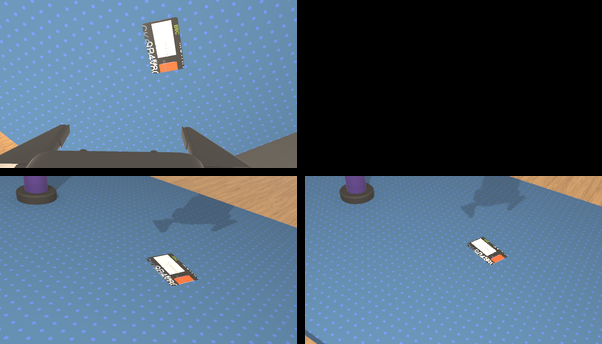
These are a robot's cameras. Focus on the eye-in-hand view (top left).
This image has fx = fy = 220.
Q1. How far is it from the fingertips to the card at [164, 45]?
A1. 213 mm from the fingertips.

